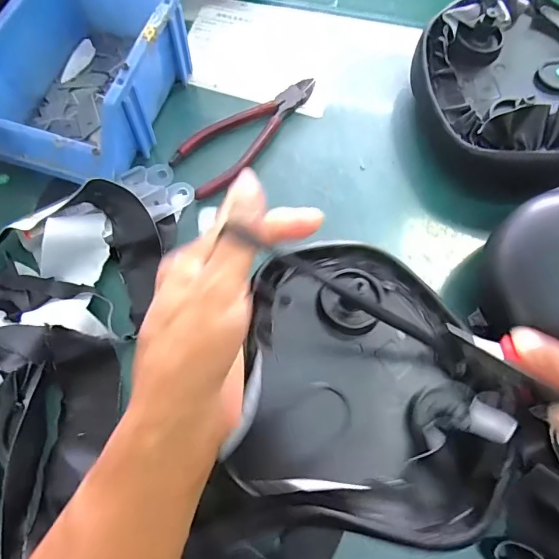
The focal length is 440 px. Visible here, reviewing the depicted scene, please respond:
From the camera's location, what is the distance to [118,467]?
0.183m

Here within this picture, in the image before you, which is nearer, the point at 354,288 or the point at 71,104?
the point at 354,288

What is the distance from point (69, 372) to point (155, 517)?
150 millimetres

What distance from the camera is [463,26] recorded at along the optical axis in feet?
1.242

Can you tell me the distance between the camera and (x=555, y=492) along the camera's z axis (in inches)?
11.16

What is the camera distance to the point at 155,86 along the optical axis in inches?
15.02

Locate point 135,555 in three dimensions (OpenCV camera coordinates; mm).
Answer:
(-62, 120, 193)

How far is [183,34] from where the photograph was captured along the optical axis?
380 millimetres

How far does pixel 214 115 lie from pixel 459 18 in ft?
0.749

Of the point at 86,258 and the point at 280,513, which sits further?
the point at 86,258

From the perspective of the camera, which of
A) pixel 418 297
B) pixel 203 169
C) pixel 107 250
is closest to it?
pixel 418 297

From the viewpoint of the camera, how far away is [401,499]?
0.235 metres

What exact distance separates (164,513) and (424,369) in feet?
0.570

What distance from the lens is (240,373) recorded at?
0.224 meters

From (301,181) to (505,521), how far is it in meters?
0.287

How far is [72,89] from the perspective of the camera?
39.8cm

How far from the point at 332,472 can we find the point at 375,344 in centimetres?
8.1

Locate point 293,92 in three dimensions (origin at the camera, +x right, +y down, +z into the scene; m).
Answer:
(0.013, -0.170, 0.405)

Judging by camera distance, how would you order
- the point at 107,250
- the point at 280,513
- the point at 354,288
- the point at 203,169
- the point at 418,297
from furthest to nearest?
the point at 203,169 → the point at 107,250 → the point at 418,297 → the point at 354,288 → the point at 280,513

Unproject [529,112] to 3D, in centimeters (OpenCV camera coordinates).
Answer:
(18.6, -12.4, 33.2)

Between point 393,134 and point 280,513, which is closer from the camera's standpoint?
point 280,513

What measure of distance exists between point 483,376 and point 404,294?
7.0 cm

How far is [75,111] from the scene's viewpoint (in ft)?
1.271
